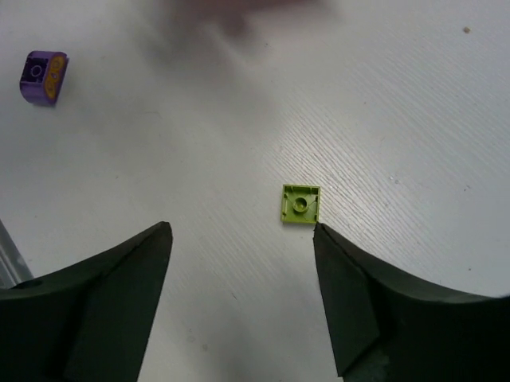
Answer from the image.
Test item: indicate whether the purple brick located at <45, 68> is located left or right of the gripper.
A: right B: left
Answer:
B
